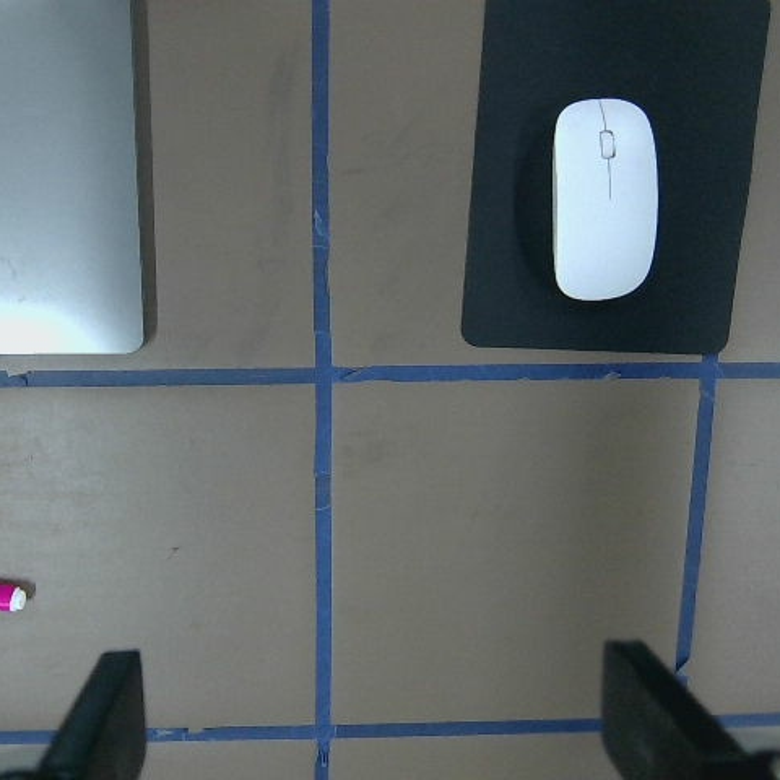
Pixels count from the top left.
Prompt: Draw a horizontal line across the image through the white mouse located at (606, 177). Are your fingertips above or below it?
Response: below

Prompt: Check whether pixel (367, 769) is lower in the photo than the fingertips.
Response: yes

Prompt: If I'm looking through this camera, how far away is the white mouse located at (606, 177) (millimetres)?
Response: 416 millimeters

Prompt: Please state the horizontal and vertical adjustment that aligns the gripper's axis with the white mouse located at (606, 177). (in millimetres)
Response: right by 150 millimeters and up by 152 millimeters

